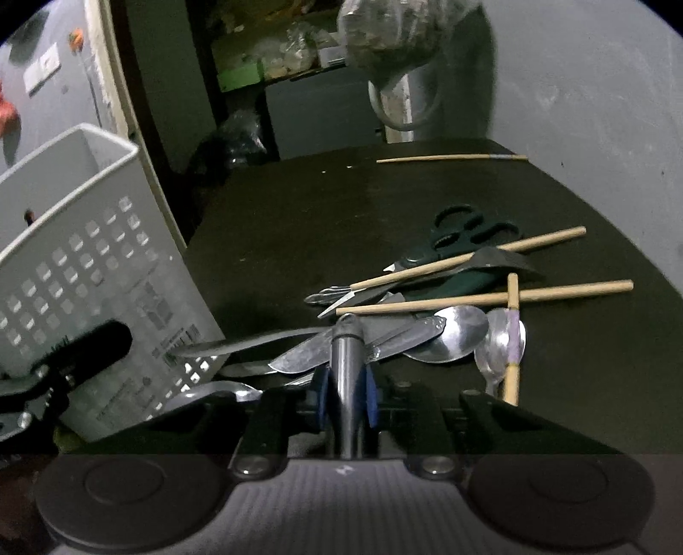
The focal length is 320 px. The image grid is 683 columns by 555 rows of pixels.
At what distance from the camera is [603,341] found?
0.531 feet

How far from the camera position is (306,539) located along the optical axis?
3.6cm

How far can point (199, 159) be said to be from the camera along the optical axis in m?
1.55

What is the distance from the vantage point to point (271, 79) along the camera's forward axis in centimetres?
154.4

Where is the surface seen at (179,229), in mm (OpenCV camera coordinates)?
(-545, -221, 912)

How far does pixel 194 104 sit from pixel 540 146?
6.357 ft

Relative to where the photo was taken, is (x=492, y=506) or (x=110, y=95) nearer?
(x=492, y=506)

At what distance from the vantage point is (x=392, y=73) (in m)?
0.42

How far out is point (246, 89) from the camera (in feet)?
5.10

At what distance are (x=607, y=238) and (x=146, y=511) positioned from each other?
14.79 inches

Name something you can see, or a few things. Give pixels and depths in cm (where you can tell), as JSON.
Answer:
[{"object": "fork", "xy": [494, 257], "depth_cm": 21.7}, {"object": "dark table", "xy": [299, 222], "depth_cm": 33.7}, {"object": "round steel handle", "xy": [347, 354]}]

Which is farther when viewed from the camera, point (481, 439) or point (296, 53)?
point (296, 53)

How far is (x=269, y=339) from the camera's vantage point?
0.20 m

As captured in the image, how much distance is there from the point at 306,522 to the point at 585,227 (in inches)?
13.89

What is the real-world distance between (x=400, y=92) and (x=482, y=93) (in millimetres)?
262

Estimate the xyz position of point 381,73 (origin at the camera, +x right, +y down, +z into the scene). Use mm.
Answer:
(56, -365, 420)

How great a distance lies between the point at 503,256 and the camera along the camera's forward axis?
0.22 meters
